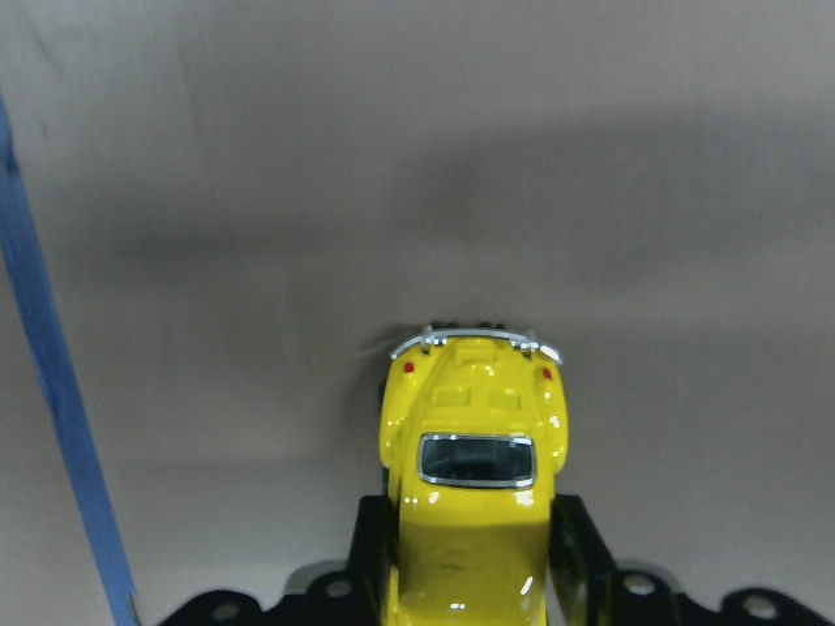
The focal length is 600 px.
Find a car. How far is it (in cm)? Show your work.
Pixel: (474, 417)
Edge pixels: (388, 476), (555, 476)
Apparent span = 555 - 388 = 167 px
Physical span: about 3.8 cm
Distance = focal length * physical span / apparent span = 600 * 3.8 / 167 = 13.7 cm
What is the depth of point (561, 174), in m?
0.139
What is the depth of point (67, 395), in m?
0.164
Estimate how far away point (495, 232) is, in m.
0.144
